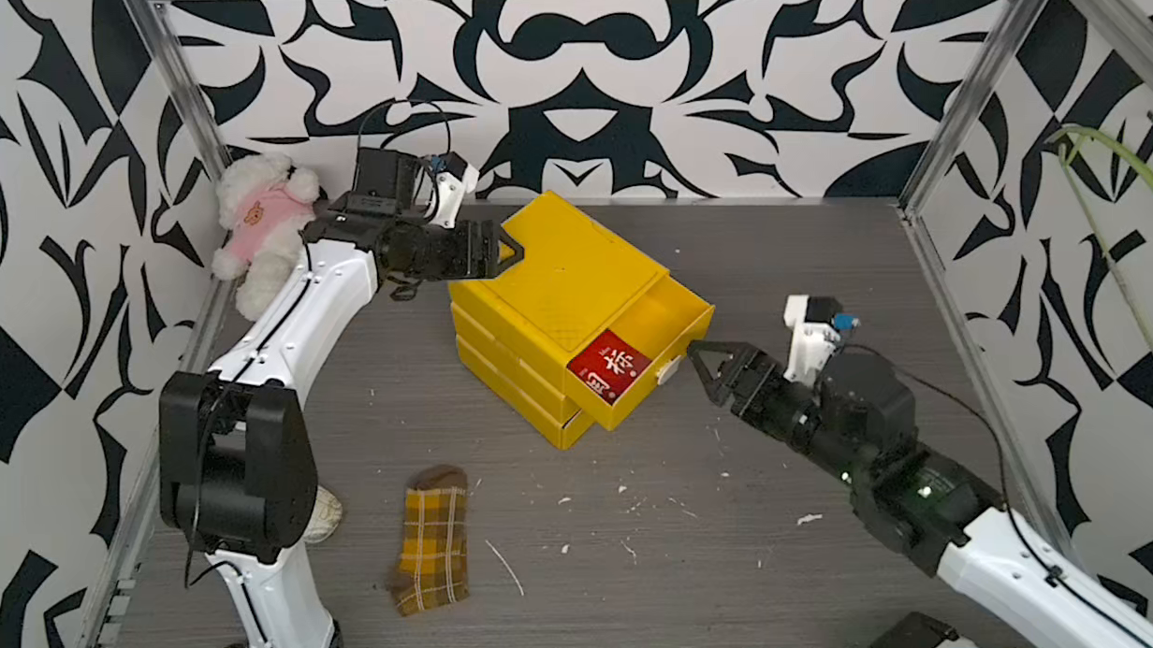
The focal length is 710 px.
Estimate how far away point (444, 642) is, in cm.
80.1
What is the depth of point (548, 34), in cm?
102.8
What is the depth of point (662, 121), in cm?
115.2
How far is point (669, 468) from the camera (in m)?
0.930
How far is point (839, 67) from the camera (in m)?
1.083
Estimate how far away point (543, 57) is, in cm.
106.2
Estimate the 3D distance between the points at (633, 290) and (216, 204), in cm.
70.1
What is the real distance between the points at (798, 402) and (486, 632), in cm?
44.6
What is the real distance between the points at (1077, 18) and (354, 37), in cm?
93.6
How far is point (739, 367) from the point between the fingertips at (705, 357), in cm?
9.6
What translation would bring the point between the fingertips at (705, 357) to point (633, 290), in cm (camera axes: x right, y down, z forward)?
-6.9, -7.1, 7.2
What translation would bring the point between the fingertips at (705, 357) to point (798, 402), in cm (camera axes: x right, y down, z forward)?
6.1, 2.8, -11.2
